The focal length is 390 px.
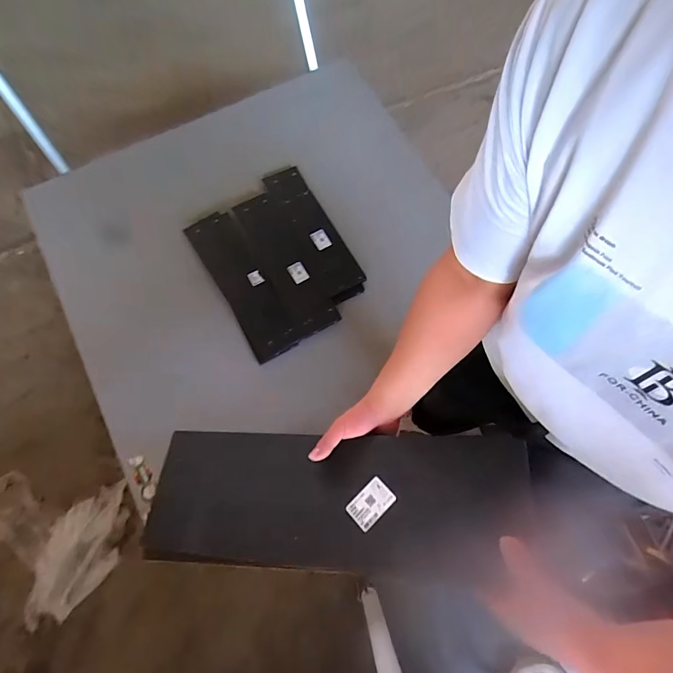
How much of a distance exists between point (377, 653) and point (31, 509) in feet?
4.349

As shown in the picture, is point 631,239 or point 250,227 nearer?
point 631,239

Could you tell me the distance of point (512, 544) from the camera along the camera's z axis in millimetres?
453

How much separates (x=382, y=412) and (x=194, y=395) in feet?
3.116

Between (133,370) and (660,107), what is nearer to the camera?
(660,107)

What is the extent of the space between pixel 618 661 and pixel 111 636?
1.411m

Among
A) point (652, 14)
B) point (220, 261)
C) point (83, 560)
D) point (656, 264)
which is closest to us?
point (652, 14)

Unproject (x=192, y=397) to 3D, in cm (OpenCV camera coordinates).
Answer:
(-49.7, 21.2, 134.8)

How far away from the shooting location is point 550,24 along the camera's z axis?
8.72 inches

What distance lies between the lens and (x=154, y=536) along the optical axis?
568 mm

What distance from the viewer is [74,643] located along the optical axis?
118.0cm

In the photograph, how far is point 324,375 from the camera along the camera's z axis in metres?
1.391

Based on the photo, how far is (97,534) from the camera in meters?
1.284

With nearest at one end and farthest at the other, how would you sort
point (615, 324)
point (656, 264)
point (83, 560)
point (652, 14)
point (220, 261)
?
point (652, 14), point (656, 264), point (615, 324), point (220, 261), point (83, 560)

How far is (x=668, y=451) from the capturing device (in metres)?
0.278

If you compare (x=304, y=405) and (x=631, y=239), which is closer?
(x=631, y=239)

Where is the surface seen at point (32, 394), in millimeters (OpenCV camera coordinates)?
(-1183, 227, 1517)

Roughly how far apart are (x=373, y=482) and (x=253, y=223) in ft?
3.007

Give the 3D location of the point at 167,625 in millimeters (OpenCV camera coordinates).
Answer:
(-536, 920, 1238)

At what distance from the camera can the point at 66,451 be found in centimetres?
147.9

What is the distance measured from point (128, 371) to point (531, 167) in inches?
51.61

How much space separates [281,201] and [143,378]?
0.736 m

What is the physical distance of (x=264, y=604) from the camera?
1310 mm
